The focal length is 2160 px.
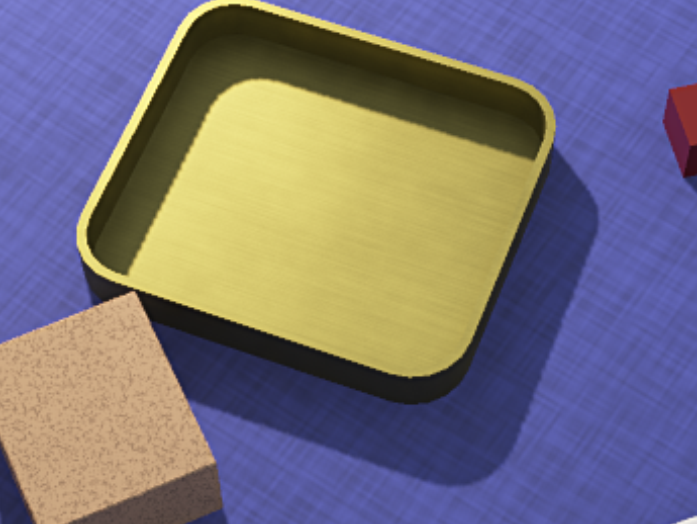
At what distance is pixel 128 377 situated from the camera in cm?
99.5

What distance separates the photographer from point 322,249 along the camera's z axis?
3.557 ft

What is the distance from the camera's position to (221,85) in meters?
1.137

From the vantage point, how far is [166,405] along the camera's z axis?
38.88 inches

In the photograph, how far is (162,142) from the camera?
1119 mm

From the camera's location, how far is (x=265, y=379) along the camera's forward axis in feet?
3.445

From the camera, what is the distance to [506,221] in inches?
42.97

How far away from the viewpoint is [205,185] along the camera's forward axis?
1.105 m
